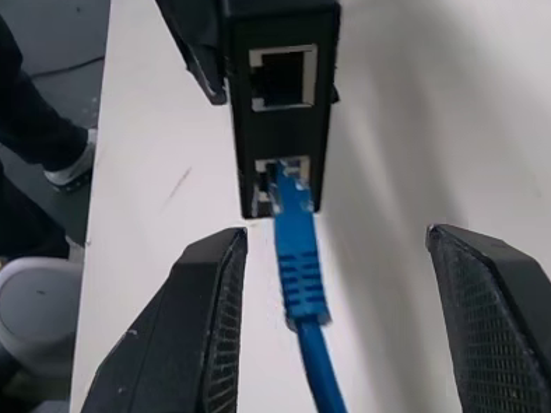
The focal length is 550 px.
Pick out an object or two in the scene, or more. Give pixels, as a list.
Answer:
- thin bright blue Ethernet cable [305, 279]

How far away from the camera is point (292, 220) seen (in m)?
0.109

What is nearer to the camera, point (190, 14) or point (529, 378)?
point (529, 378)

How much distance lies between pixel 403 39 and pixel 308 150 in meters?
0.145

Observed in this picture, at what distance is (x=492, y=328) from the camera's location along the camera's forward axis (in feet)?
0.240

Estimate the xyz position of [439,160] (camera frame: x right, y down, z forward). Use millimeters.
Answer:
(60, -17, 199)

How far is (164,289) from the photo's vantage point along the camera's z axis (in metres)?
0.076

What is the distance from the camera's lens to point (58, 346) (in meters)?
0.352

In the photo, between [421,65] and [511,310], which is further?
[421,65]

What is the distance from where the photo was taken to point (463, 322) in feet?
0.279

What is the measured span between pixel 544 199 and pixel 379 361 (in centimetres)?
7.7

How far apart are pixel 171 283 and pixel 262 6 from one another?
4.8cm

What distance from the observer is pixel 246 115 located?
0.105 m

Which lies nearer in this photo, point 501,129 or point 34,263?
point 501,129

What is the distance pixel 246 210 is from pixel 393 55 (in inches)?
5.42

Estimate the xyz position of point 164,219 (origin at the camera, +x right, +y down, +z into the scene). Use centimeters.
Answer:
(-4.5, 0.5, 22.3)

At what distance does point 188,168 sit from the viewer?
234mm

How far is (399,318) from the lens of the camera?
0.173 meters
